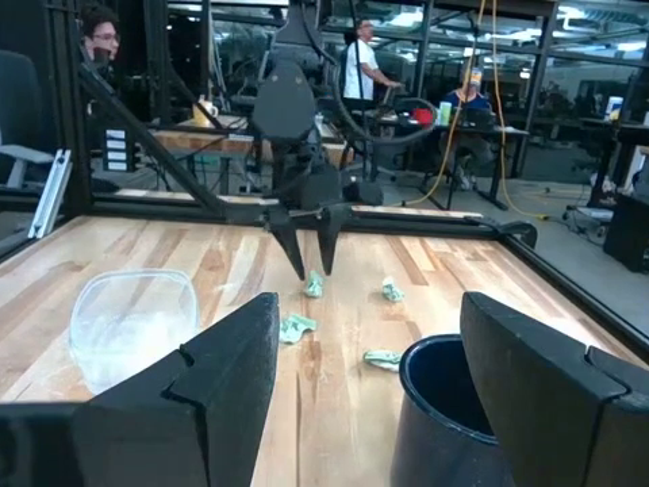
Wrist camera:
lens-to-surface at [53, 76] distance:
25.3 inches
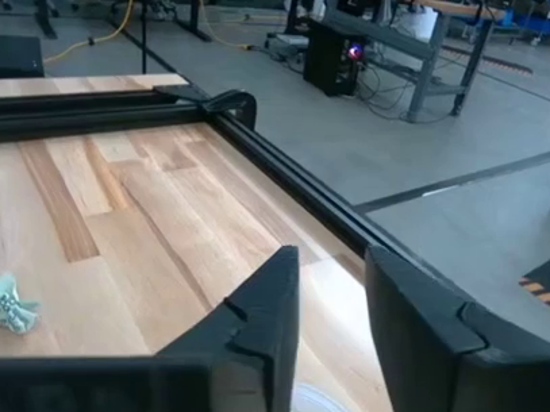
lens-to-surface at [154, 272] distance:
12.6 inches
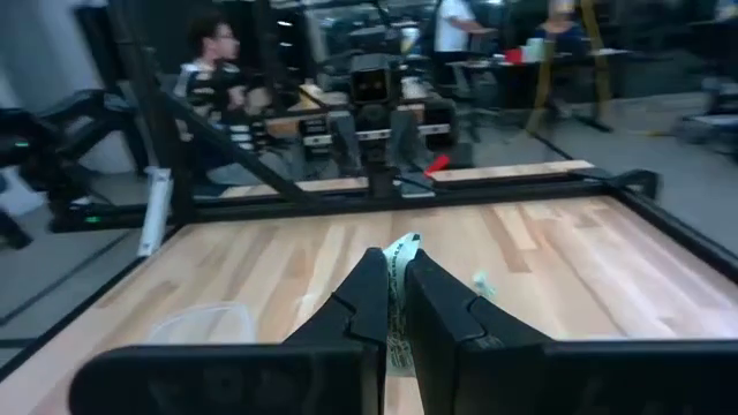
lens-to-surface at [38, 114] distance:
24.8 inches
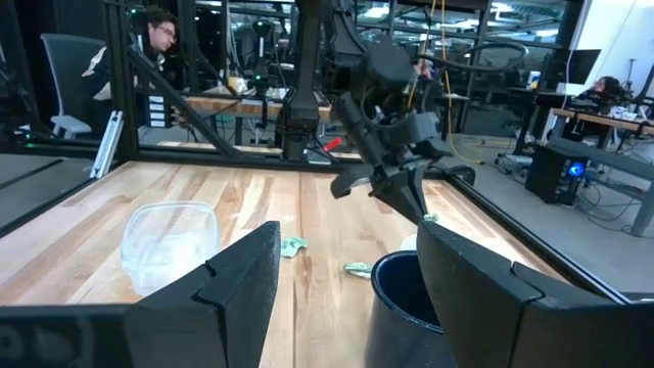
lens-to-surface at [204, 304] distance:
2.3 inches
